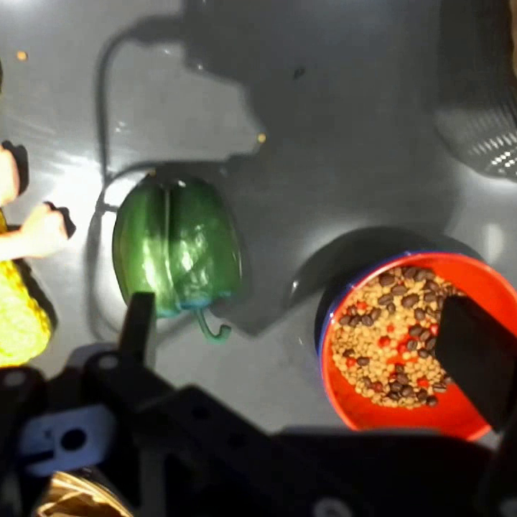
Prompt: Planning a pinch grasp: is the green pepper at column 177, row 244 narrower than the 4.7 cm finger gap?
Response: No

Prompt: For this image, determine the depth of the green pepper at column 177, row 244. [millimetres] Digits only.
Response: 284

